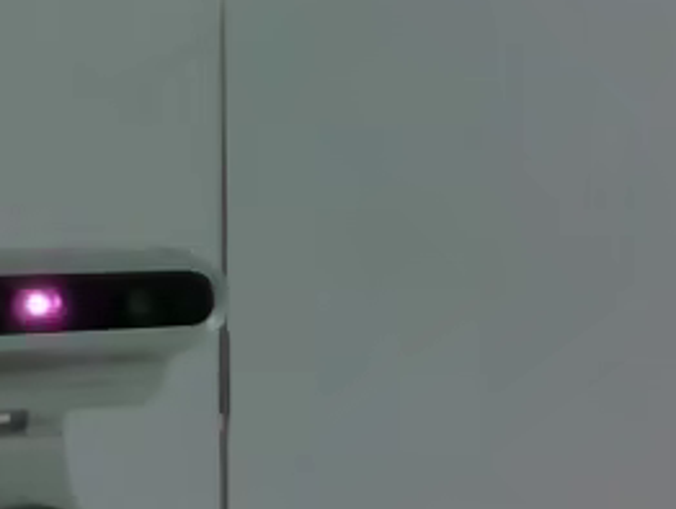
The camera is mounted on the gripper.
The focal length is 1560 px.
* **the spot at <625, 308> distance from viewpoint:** 82.6cm.
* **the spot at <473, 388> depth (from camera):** 81.1cm.
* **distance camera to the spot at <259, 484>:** 79.0cm.
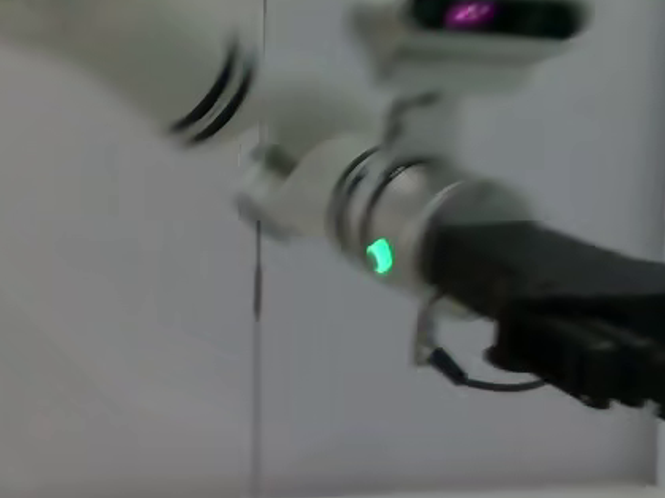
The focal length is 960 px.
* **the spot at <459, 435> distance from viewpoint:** 86.4cm.
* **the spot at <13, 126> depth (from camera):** 74.5cm.
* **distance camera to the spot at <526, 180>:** 85.2cm.
